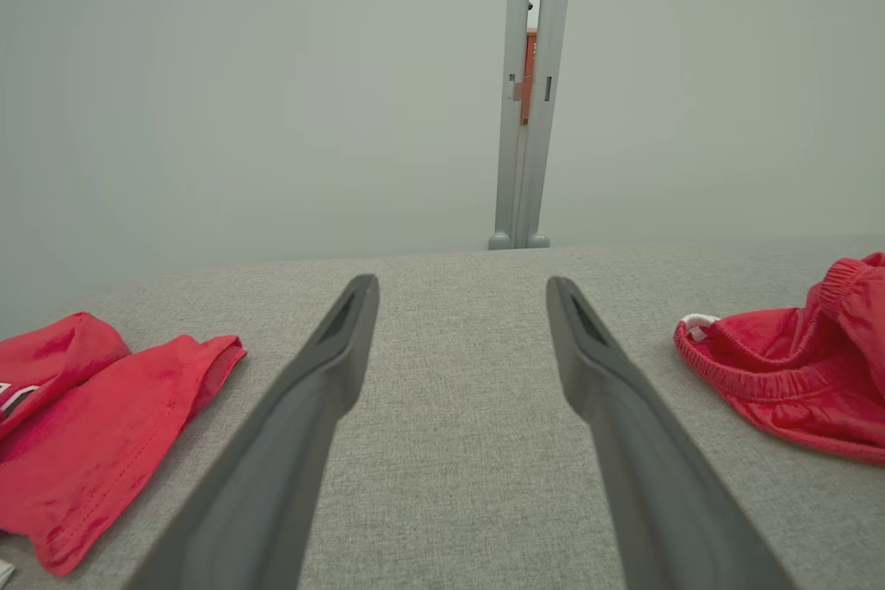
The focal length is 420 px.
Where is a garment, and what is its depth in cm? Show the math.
Pixel: (809, 382)
Endpoints: (813, 447), (859, 262)
Apparent size = √((859 - 813)² + (447 - 262)²) = 191 px
Actual size ≈ 10.2 cm
Distance from the camera = focal length × actual size / apparent size = 420 × 10.2 / 191 = 22.4 cm
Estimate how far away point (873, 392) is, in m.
0.21
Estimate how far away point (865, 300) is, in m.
0.21
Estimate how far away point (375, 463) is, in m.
0.21
